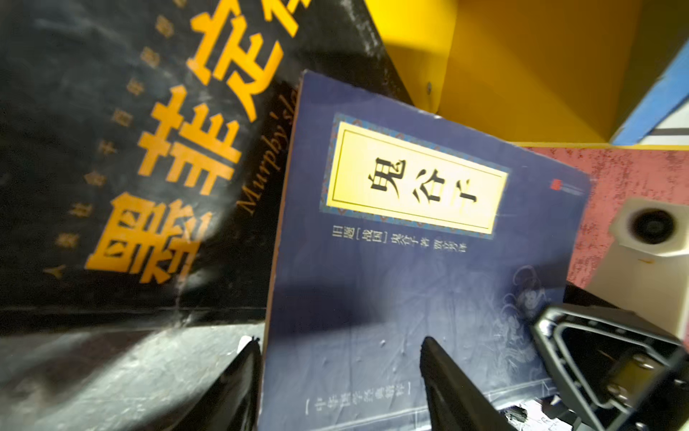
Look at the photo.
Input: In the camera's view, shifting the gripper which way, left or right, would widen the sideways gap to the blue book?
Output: Left
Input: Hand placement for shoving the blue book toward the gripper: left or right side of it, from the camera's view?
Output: Right
